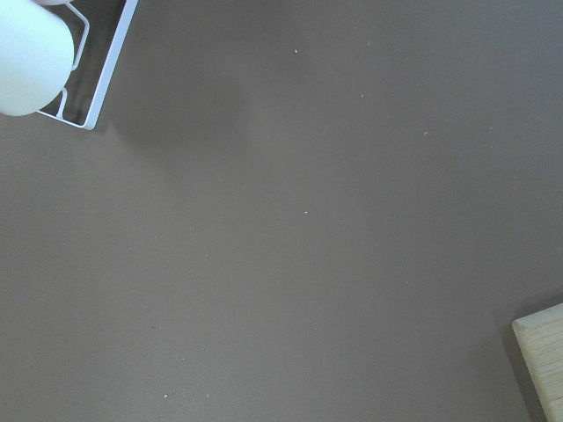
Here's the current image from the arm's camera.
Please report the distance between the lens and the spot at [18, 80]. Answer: 24.3 centimetres
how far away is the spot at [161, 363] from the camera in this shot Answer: 35.6 centimetres
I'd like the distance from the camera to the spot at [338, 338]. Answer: 34.3 centimetres
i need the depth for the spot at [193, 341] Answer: 35.2 centimetres
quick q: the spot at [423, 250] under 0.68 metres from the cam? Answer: yes
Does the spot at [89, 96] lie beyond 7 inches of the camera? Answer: yes
